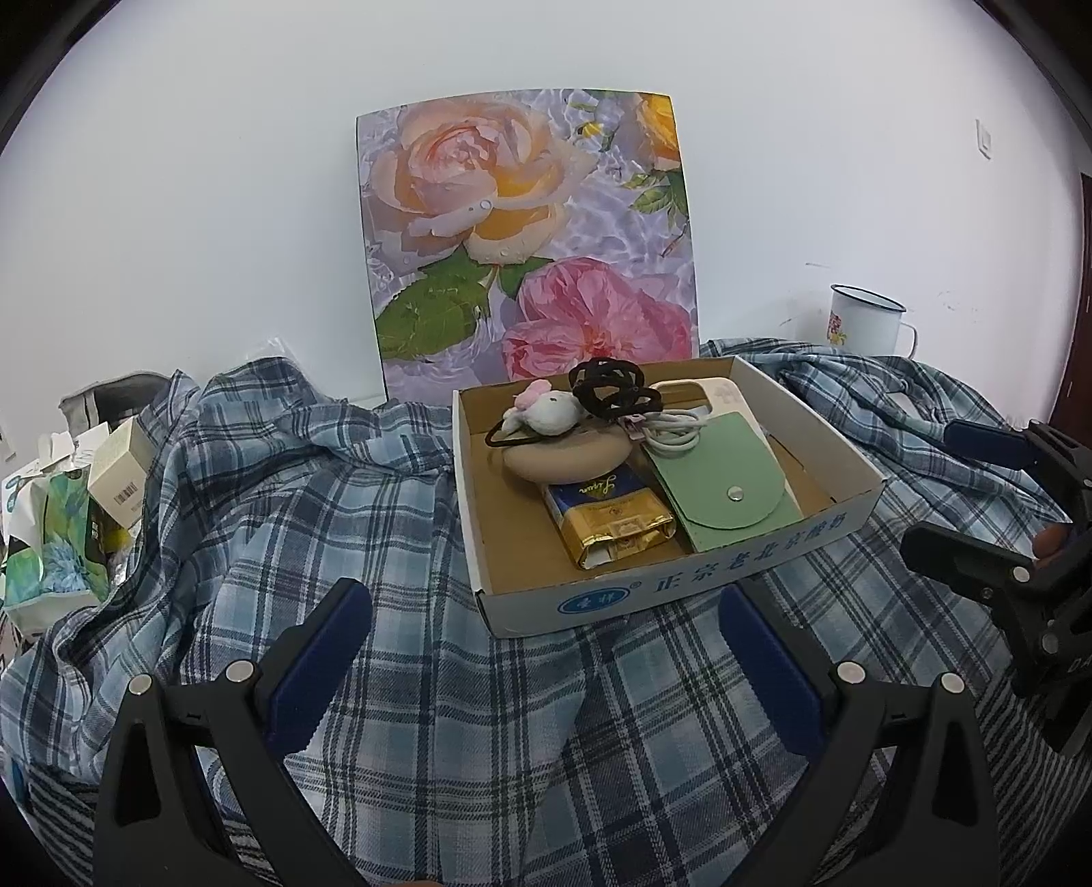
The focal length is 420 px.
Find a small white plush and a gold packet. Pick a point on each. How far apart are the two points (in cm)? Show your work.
Small white plush: at (547, 411), depth: about 23.2 cm
Gold packet: at (608, 518), depth: about 21.5 cm
Difference in the image plane: about 6.6 cm
Depth difference = 23.2 - 21.5 = 1.7 cm
Straight-line distance = sqrt(difference in the image plane^2 + depth difference^2) = sqrt(6.6^2 + 1.7^2) = 6.8 cm
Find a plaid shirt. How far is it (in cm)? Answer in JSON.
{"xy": [620, 750], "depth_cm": 13.5}
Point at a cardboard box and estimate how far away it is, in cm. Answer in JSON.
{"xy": [529, 589], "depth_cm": 15.6}
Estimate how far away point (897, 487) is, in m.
0.23
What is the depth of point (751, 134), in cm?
33.3
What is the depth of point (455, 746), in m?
0.13
